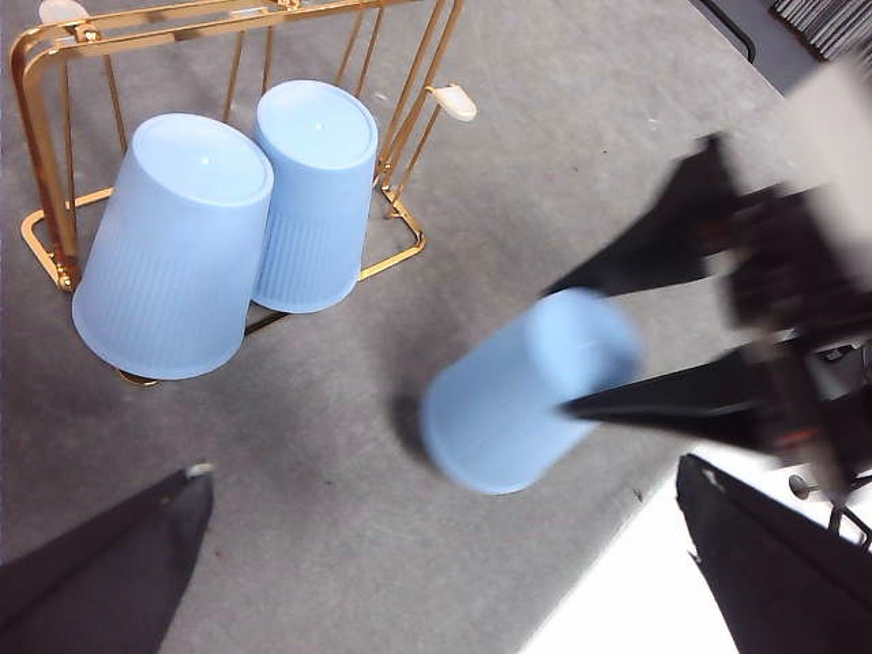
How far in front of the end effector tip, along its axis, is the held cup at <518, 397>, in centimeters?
15 centimeters
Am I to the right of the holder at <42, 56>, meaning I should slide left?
Yes
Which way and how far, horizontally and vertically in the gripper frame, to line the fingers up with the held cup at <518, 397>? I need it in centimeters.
3 centimeters right, then 6 centimeters down
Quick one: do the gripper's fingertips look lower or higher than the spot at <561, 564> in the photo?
Higher
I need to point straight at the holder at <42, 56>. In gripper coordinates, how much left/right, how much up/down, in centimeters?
14 centimeters left, then 8 centimeters up
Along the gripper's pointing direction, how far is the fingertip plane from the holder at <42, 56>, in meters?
0.14 meters
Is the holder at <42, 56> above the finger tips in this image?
Yes
